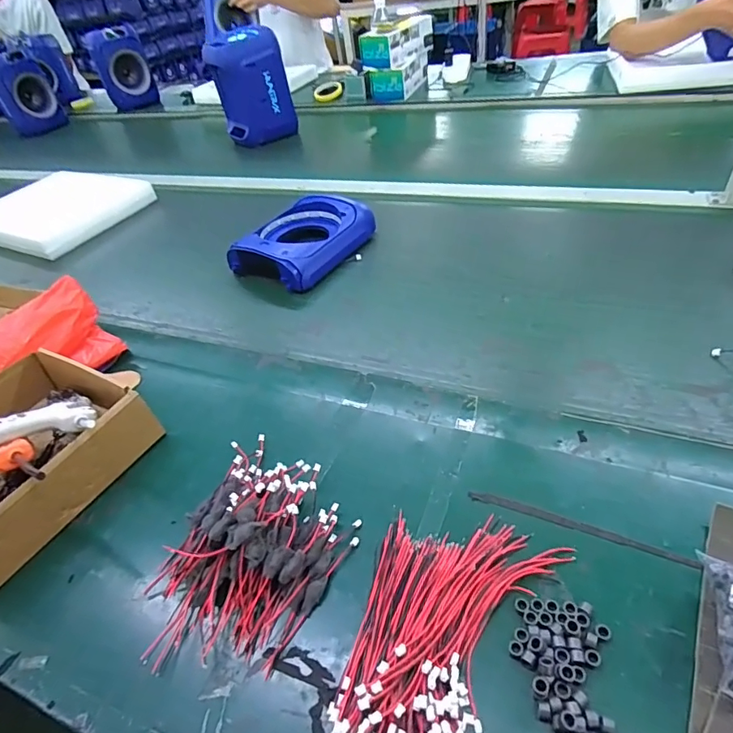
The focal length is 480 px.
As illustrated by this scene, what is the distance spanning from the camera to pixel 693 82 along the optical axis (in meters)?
1.036

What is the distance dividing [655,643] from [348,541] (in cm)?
23.9

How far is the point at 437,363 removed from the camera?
23.29 inches

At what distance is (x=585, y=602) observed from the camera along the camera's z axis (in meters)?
0.353

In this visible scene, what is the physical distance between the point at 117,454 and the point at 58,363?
164mm

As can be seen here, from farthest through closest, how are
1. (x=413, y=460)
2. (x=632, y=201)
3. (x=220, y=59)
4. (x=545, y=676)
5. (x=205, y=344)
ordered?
(x=220, y=59)
(x=632, y=201)
(x=205, y=344)
(x=413, y=460)
(x=545, y=676)

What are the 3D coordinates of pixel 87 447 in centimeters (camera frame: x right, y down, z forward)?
(-27.6, 8.1, 47.2)

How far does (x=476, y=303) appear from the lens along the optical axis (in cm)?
66.3

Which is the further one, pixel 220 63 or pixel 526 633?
pixel 220 63

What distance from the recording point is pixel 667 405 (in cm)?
49.6

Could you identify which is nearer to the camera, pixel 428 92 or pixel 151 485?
pixel 151 485

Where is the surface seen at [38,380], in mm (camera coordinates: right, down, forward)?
(-395, 17, 573)

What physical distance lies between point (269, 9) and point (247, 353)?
1377mm

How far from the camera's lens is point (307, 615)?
0.380 meters

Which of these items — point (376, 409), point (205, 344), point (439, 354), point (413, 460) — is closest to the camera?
point (413, 460)

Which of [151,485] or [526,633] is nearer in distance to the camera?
[526,633]

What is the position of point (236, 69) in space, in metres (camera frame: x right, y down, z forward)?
(-0.304, -0.694, 1.112)

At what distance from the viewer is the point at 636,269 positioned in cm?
79.5

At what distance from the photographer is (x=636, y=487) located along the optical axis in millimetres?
424

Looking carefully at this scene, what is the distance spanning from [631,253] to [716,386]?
0.376 m

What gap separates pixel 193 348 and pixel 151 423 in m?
0.168

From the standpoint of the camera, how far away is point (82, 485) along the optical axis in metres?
0.475

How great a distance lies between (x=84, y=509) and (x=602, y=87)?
1.436m
